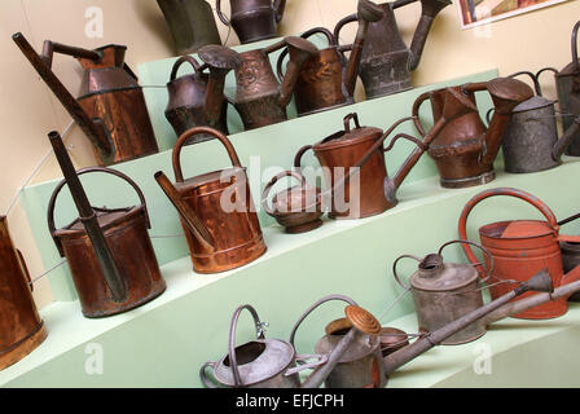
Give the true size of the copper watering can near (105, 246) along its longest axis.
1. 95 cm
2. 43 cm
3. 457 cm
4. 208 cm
2. 43 cm
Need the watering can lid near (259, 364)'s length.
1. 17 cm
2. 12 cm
1. 17 cm
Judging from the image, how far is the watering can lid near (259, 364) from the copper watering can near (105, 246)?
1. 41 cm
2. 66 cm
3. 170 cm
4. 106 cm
1. 41 cm
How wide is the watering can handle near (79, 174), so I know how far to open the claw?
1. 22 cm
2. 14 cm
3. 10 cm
1. 22 cm
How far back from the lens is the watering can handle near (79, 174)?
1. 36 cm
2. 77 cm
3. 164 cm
3. 164 cm
